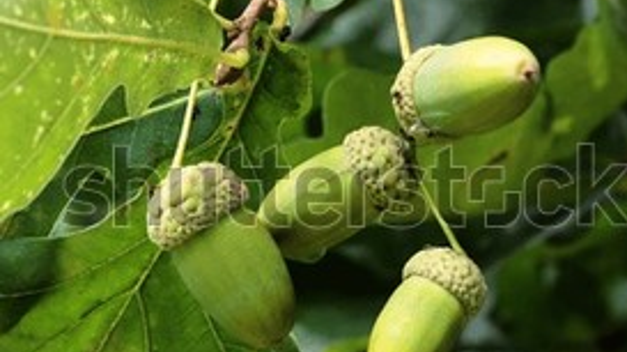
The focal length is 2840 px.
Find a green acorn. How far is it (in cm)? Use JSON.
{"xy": [223, 251], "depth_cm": 40.4}
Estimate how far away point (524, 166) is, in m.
0.55
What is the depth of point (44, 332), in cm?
44.4
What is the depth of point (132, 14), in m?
0.41
